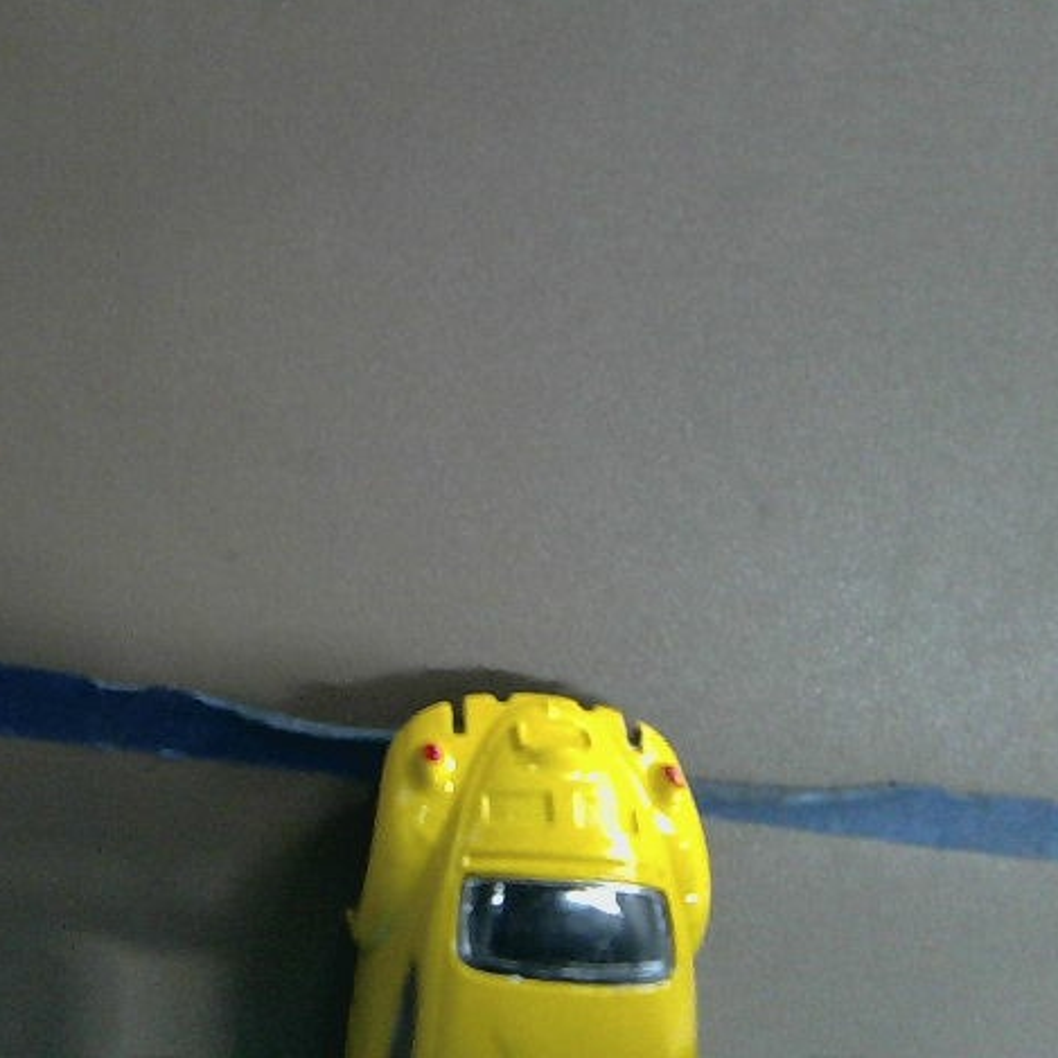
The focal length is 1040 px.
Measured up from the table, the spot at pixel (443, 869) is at 29 millimetres.
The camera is 149 millimetres above the table.
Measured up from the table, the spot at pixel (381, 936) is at 25 millimetres.
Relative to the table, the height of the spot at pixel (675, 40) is 0 millimetres.
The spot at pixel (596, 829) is 29 millimetres above the table.
